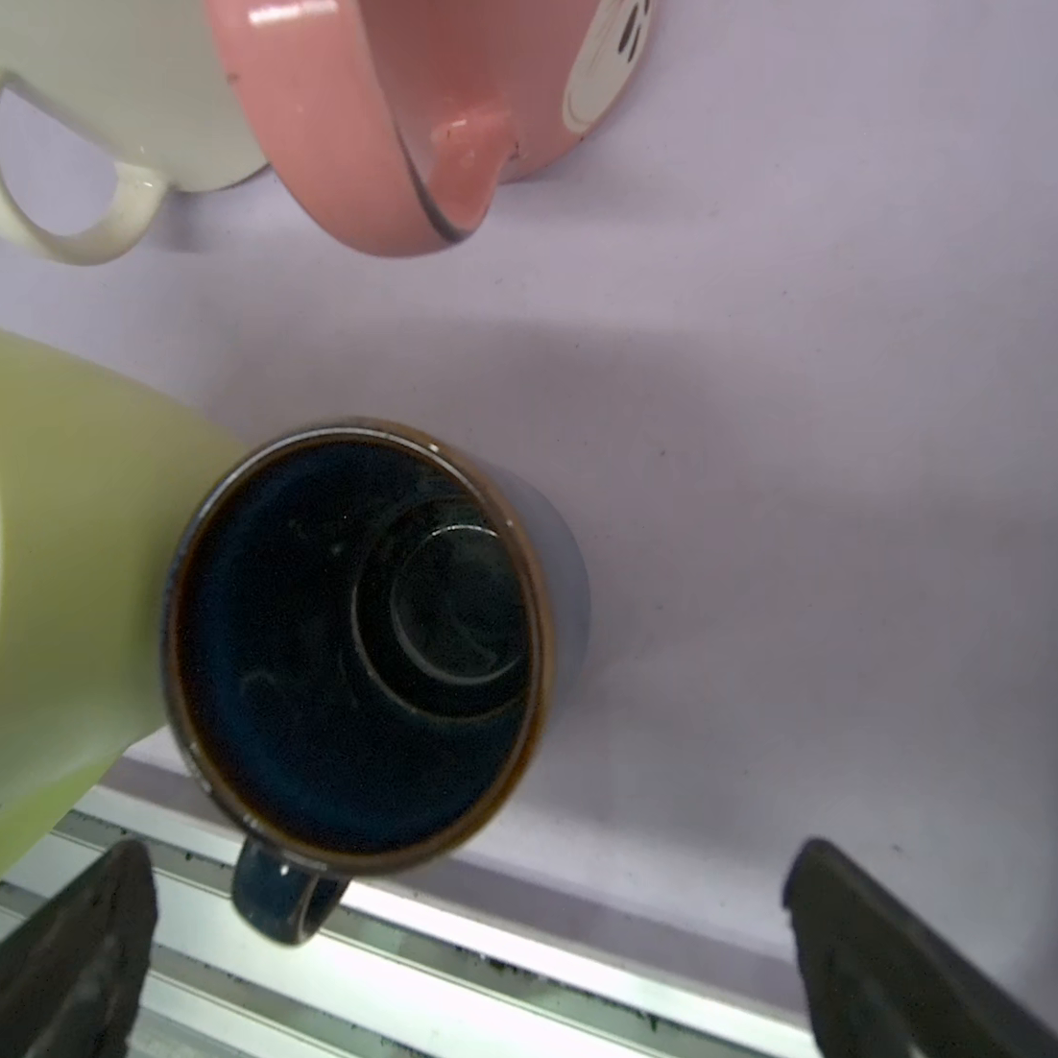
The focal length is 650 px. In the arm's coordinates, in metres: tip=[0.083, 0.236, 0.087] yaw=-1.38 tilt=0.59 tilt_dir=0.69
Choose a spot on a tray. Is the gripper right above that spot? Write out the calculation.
Tray: pixel (864, 466)
Where the gripper would land: (456, 877)
Error right in the image ≈ 0.073 m
Error up in the image ≈ 0.061 m
Image right, in the arm's axes = (cos(yaw), sin(yaw)) = (cos(-1.38), sin(-1.38)) = (0.190, -0.982)
Image up, in the arm's axes = (-sin(yaw), cos(yaw)) = (0.982, 0.190)
Move = error right × image right + error up × image up = 0.073 × (0.190, -0.982) + 0.061 × (0.982, 0.190) = (0.074, -0.060) m
Target = tip + move = (0.083, 0.236) + (0.074, -0.060) = (0.157, 0.176) m
Distance to move = √(0.074² + (-0.060)²) = 0.095 m
Lined up (within 0.02 m)? 0.095 ≥ 0.02, so no
